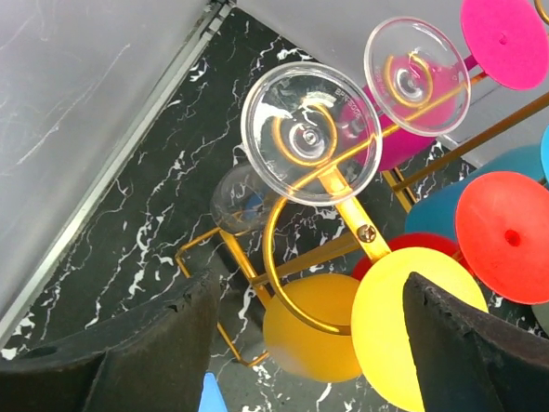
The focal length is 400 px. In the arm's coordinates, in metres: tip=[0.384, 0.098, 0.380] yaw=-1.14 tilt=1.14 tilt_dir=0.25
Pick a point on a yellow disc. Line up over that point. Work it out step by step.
Yellow disc: pixel (379, 334)
Going straight down, the gripper lands at: (202, 306)
Gap right in the image ≈ 0.040 m
Gap up in the image ≈ -0.023 m
Image right, in the arm's axes = (cos(yaw), sin(yaw)) = (cos(-1.14), sin(-1.14)) = (0.418, -0.909)
Image up, in the arm's axes = (-sin(yaw), cos(yaw)) = (0.909, 0.418)
Move = gap right × image right + gap up × image up = 0.040 × (0.418, -0.909) + (-0.023) × (0.909, 0.418) = (-0.004, -0.046) m
New position = tip + move = (0.384, 0.098) + (-0.004, -0.046) = (0.380, 0.052) m
Distance to move = √((-0.004)² + (-0.046)²) = 0.046 m
Lined up already (within 0.02 m)? 0.046 ≥ 0.02, so no
